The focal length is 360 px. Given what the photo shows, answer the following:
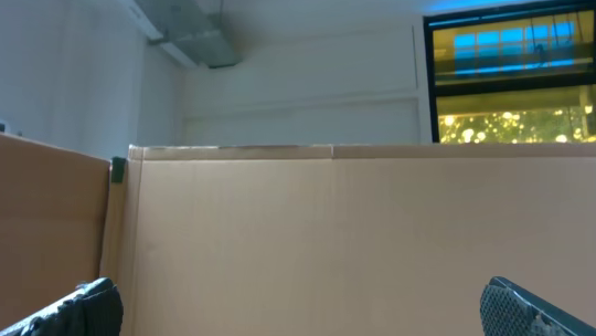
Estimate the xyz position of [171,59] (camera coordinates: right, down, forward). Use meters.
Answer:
(-1.101, -0.947, 3.143)

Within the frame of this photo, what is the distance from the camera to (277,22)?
9.704 feet

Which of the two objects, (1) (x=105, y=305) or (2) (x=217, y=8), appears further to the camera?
(2) (x=217, y=8)

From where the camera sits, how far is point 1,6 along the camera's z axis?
226.5 centimetres

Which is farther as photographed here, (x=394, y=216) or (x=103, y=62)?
(x=103, y=62)

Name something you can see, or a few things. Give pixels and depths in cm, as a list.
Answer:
- cardboard wall (305, 235): 79.8 cm

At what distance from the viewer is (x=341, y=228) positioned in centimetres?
78.4

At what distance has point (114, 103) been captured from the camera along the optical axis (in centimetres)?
271.0

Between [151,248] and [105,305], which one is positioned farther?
[151,248]

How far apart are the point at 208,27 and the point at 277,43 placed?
58.4cm

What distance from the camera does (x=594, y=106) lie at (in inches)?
90.45

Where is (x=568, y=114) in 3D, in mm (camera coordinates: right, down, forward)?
(1814, -359, 2334)

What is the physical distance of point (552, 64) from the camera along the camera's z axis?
7.828 ft

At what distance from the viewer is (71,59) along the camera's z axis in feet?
8.78

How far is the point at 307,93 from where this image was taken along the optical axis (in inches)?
113.50

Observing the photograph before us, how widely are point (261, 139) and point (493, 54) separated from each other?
1839 millimetres

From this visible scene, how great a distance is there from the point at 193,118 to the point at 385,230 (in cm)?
267.7

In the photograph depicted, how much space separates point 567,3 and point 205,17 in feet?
8.41
